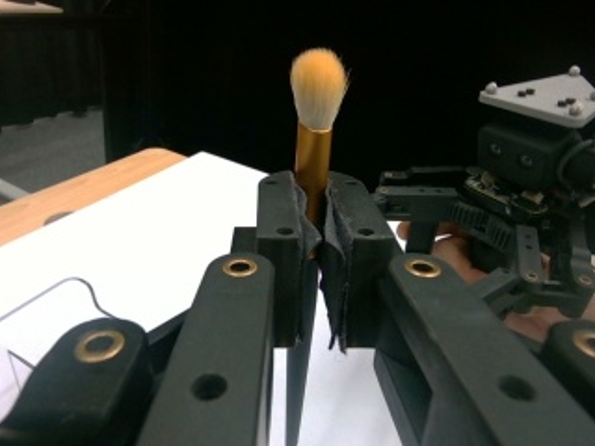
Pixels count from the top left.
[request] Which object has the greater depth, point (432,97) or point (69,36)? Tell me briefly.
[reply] Point (69,36).
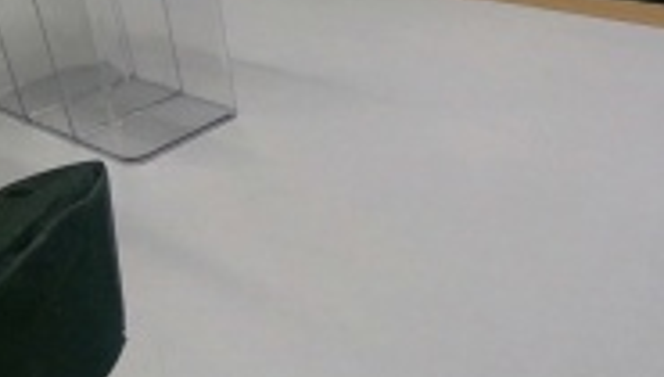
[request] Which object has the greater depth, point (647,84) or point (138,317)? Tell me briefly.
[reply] Point (647,84).
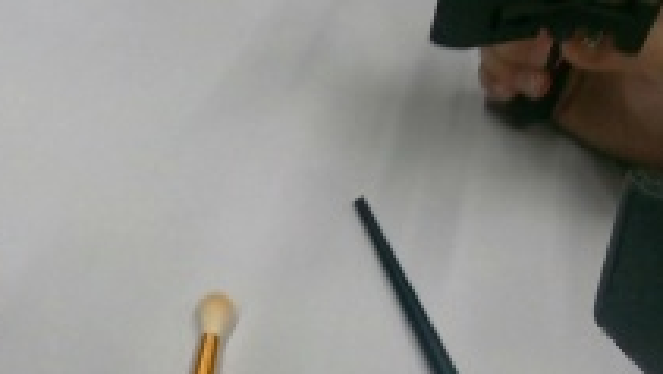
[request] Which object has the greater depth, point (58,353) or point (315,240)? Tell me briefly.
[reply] Point (315,240).
